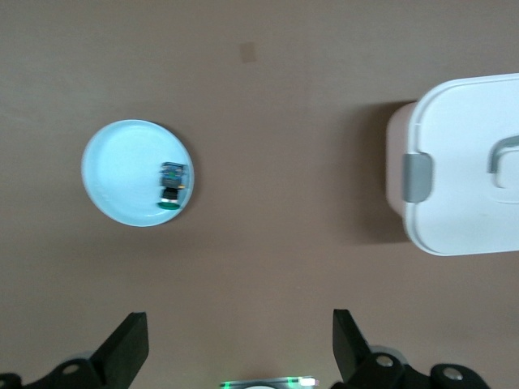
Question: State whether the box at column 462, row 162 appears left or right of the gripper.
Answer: right

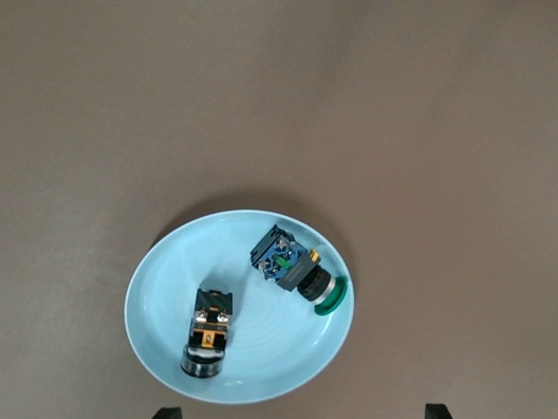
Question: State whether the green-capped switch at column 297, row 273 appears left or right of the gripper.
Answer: left

